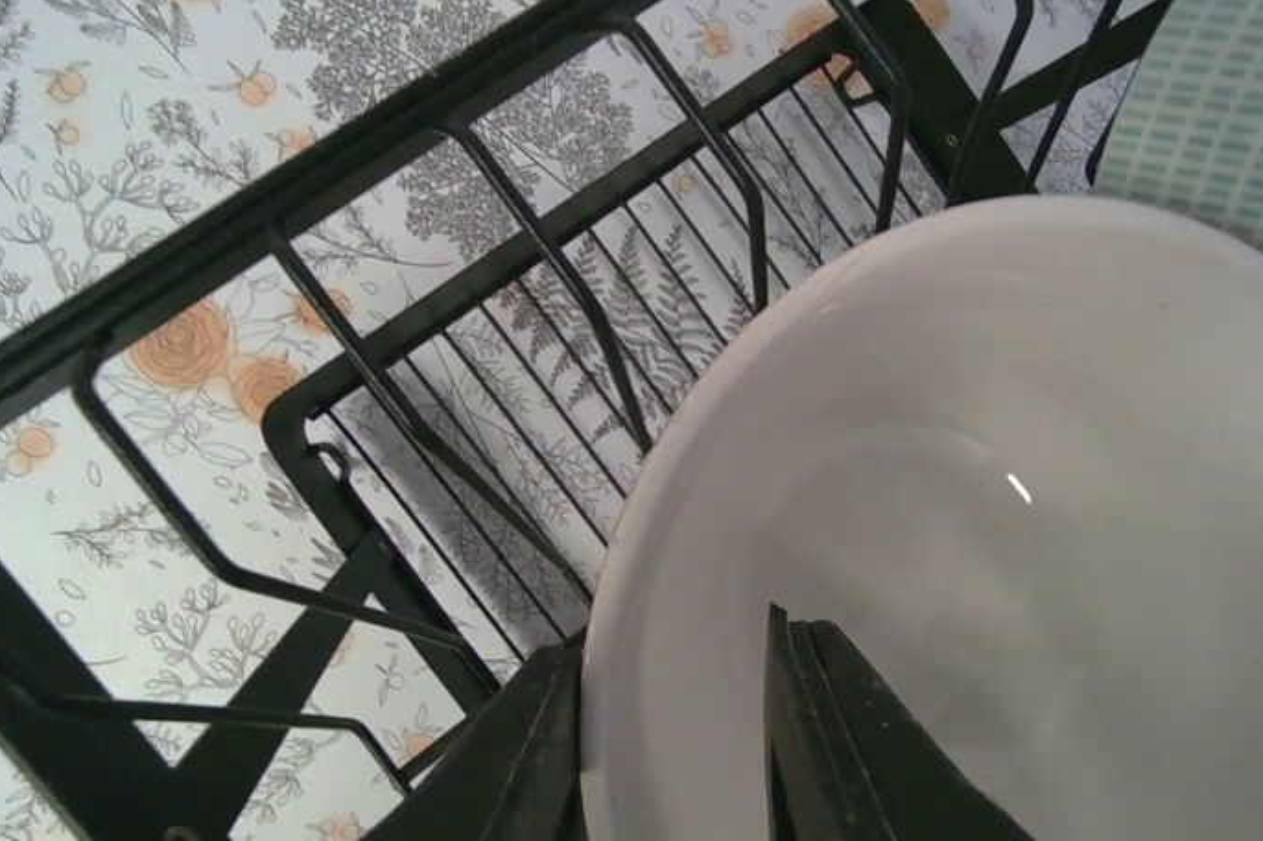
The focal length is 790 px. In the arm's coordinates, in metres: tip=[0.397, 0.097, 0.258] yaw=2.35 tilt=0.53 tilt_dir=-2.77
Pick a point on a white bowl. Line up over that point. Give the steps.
White bowl: at (1072, 511)
Spot straight below the gripper: (669, 680)
Offset right in the picture ~ 0.071 m
Offset up in the picture ~ 0.018 m
Picture right, in the arm's axes = (cos(yaw), sin(yaw)) = (cos(2.35), sin(2.35)) = (-0.703, 0.711)
Picture up, in the arm's axes = (-sin(yaw), cos(yaw)) = (-0.711, -0.703)
Move = offset right * picture right + offset up * picture up = 0.071 * (-0.703, 0.711) + 0.018 * (-0.711, -0.703) = (-0.063, 0.038) m
Target = tip + move = (0.397, 0.097) + (-0.063, 0.038) = (0.334, 0.135) m
Length of the move = sqrt((-0.063)**2 + 0.038**2) = 0.074 m
Lined up already (within 0.02 m)? 0.074 >= 0.02, so no
